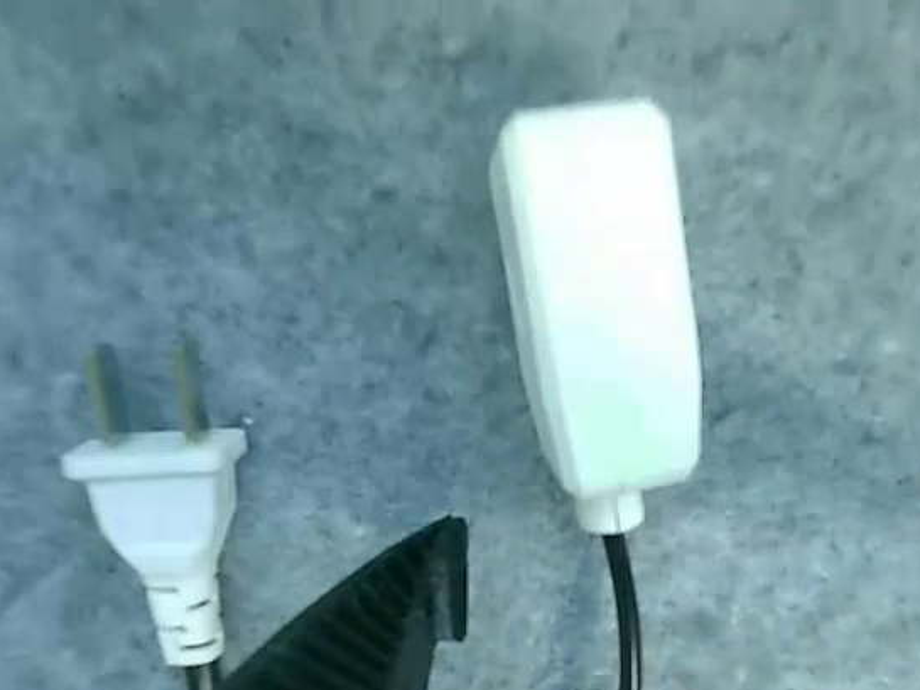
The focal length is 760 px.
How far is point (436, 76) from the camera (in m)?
0.124
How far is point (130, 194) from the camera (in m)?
0.127
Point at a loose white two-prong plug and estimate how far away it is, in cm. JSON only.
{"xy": [157, 490], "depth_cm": 12.1}
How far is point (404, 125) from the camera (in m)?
0.125
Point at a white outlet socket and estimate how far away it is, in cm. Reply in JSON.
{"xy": [598, 287], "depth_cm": 10.3}
